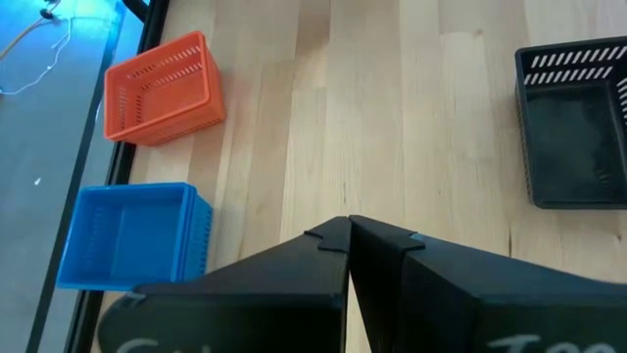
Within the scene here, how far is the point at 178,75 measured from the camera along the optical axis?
466 millimetres

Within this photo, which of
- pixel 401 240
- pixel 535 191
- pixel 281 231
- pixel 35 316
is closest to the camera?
pixel 401 240

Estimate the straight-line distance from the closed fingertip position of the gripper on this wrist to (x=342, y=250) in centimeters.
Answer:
4.4

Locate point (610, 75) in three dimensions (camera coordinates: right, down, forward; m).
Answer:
(0.299, -0.106, 0.318)

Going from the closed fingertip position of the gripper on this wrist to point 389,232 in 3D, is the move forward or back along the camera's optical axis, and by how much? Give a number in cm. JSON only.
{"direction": "back", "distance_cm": 2.9}

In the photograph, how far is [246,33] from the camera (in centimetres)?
49.3

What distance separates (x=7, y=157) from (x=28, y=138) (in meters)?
0.155

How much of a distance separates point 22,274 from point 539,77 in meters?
2.096

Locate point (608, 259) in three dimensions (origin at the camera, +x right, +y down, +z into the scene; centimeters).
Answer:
(26.3, 7.2, 28.2)

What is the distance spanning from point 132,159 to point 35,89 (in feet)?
7.226

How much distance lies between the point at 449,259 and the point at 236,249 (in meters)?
0.346

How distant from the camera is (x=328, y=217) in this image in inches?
14.13

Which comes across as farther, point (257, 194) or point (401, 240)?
point (257, 194)

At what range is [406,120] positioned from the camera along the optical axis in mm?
374

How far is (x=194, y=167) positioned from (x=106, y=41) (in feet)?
6.906

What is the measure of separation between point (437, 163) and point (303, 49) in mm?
249

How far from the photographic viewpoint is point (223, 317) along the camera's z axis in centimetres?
3.6

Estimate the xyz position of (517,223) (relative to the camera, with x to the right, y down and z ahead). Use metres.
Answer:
(0.199, 0.043, 0.309)

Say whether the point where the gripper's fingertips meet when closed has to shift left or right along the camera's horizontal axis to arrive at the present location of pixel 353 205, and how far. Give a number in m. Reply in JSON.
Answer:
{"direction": "right", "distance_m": 0.032}

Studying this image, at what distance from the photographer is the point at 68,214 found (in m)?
1.559

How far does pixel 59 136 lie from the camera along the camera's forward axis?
5.835 feet

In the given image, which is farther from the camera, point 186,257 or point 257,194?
point 257,194

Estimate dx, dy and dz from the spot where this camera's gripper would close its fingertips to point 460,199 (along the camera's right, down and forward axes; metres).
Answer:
(0.141, 0.002, 0.220)

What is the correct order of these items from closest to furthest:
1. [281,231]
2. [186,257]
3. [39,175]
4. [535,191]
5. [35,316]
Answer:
[535,191], [186,257], [281,231], [35,316], [39,175]

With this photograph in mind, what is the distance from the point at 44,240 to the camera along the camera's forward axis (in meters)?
1.540

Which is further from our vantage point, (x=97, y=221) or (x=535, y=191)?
(x=97, y=221)

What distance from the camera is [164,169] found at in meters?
0.443
